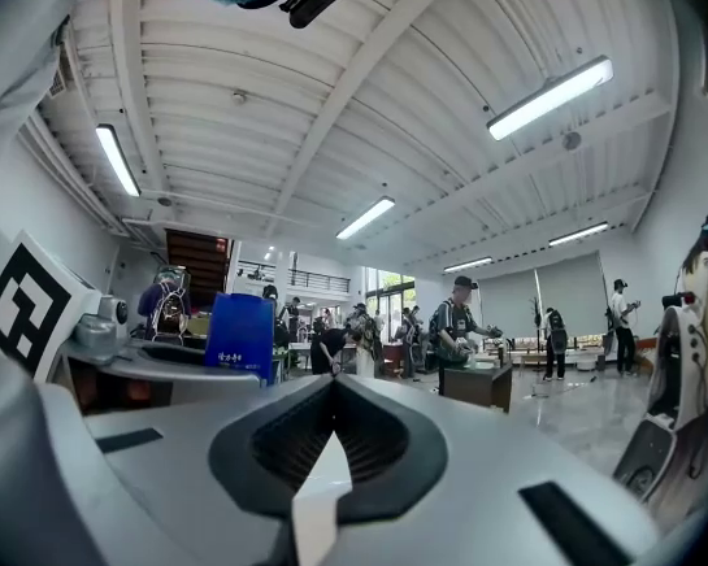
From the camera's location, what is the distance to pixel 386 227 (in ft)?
11.311

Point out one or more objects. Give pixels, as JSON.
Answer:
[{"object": "blue bottle", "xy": [239, 338]}]

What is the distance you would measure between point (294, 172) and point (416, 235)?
8.696 feet

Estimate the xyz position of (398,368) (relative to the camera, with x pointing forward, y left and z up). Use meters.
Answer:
(4.586, -1.092, -2.071)

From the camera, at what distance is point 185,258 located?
321.1 centimetres

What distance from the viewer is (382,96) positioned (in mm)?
1216

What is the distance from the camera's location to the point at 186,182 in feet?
6.323

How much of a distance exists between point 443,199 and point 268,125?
2344 millimetres

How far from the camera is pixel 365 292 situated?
5.872m

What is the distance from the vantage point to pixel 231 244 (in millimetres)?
3451

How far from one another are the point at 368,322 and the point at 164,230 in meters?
4.258

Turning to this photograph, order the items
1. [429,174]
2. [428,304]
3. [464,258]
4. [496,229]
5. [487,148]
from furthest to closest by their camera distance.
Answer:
[428,304], [464,258], [496,229], [429,174], [487,148]

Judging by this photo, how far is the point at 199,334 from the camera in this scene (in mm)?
2487

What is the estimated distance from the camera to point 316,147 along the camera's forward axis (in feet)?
5.026

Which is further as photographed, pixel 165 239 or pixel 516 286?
pixel 516 286

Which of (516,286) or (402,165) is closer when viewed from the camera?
(402,165)

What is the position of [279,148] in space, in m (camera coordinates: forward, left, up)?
(1.703, 0.751, 1.406)

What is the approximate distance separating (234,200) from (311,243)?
5.712 ft
